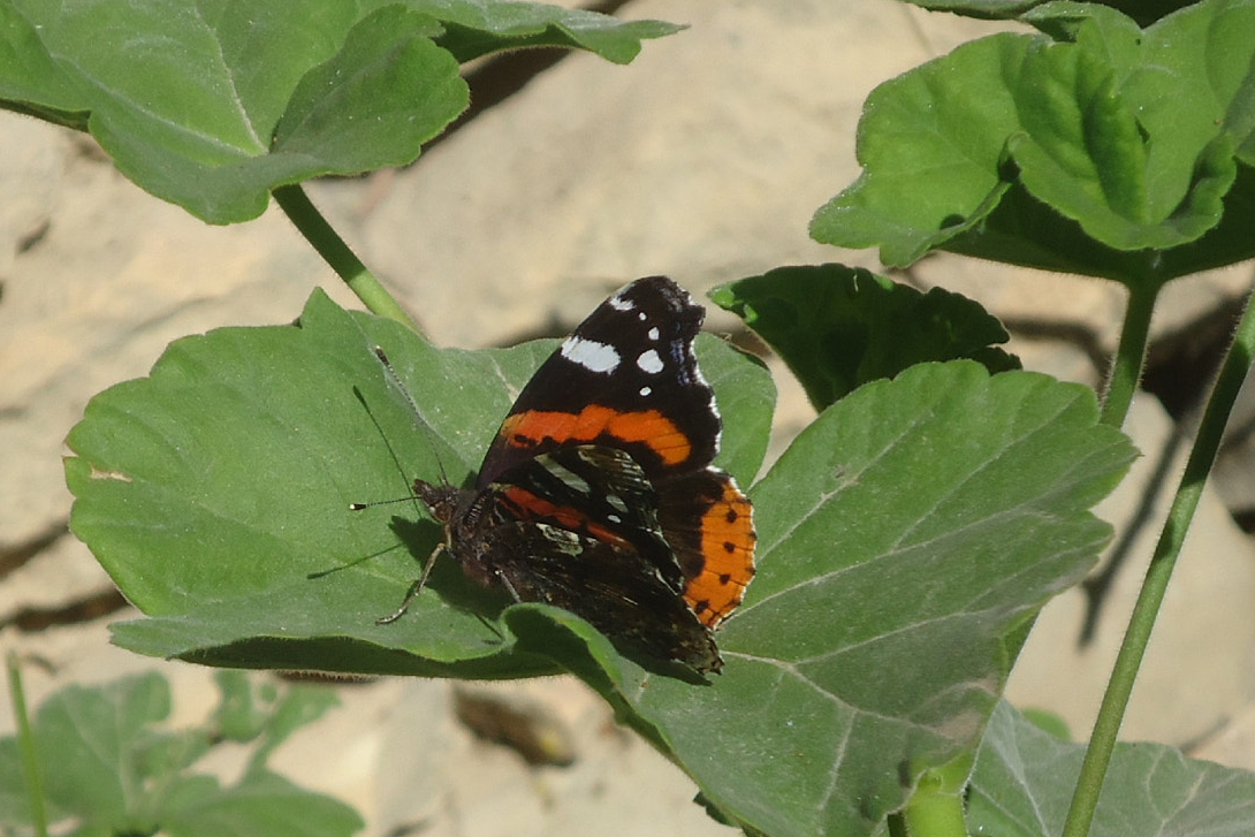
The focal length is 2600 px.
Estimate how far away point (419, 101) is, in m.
0.255
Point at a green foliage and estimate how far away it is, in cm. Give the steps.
Position in the image: (808, 637)
Edge pixels: (73, 486), (1072, 580)
Span in pixels = √((1072 - 73)² + (580 - 486)²) = 1003 px
True span ≈ 9.4 cm
Depth = focal length × true span / span in pixels = 2600 × 9.4 / 1003 = 24.4 cm
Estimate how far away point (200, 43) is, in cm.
29.2
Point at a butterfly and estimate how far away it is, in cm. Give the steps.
Position in the image: (609, 488)
Edge pixels: (609, 634), (620, 290)
Span in pixels = √((620 - 609)² + (634 - 290)²) = 344 px
True span ≈ 3.6 cm
Depth = focal length × true span / span in pixels = 2600 × 3.6 / 344 = 27.2 cm
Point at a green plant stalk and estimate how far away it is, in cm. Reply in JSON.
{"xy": [1140, 641], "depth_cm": 25.2}
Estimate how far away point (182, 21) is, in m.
0.294
